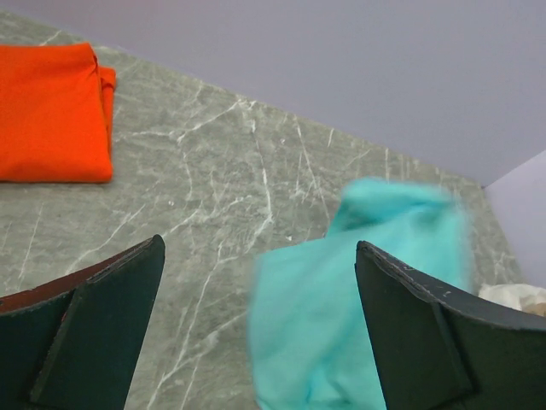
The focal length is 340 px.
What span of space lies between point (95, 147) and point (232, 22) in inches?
11.64

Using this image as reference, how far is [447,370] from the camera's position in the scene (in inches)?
2.81

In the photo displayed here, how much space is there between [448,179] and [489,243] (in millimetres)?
175

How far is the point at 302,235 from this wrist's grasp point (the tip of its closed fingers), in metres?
0.369

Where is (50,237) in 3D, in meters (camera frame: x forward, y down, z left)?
(0.356, 0.032, 0.238)

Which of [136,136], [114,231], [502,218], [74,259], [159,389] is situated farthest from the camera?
[502,218]

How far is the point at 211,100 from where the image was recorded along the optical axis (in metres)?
0.583

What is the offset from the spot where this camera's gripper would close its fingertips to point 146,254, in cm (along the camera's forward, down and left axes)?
(-2.0, 0.0, 4.3)

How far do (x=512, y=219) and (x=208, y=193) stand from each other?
771mm

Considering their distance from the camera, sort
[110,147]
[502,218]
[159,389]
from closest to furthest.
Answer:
[159,389], [110,147], [502,218]

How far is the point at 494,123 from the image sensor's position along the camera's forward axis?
717mm

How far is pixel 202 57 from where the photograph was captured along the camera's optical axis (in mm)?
573

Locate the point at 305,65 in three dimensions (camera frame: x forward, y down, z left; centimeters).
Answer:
(59.2, -25.2, -6.1)

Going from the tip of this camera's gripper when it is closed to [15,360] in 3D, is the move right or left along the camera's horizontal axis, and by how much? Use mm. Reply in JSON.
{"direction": "left", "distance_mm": 44}

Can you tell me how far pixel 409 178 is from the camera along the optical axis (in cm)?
73.9

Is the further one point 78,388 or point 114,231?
point 114,231

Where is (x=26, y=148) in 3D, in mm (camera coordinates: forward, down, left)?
(359, -64, 266)

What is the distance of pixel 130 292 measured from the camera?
11.6cm

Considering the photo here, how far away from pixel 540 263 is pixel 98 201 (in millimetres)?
894

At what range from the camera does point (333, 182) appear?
2.012 ft

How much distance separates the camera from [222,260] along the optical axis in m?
0.432

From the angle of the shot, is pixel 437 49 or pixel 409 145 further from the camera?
pixel 409 145

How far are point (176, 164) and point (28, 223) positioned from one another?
0.633 ft

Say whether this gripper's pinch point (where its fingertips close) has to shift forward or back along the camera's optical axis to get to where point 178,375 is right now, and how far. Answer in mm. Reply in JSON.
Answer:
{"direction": "forward", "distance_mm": 192}

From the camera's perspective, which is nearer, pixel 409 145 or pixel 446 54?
pixel 446 54

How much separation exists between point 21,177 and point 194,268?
8.42 inches

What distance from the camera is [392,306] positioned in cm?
10.4
